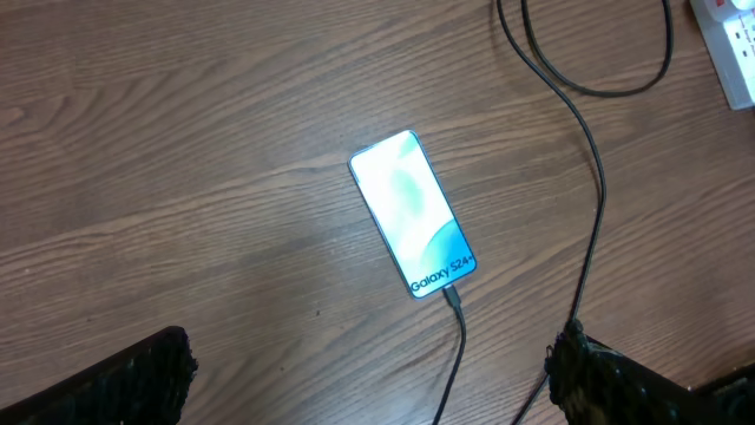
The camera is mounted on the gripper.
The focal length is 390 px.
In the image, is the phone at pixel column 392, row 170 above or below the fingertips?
above
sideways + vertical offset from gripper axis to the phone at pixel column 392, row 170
right by 0.5 in / down by 2.3 in
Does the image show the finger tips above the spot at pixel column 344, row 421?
yes
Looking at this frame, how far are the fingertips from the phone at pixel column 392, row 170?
11.8 in
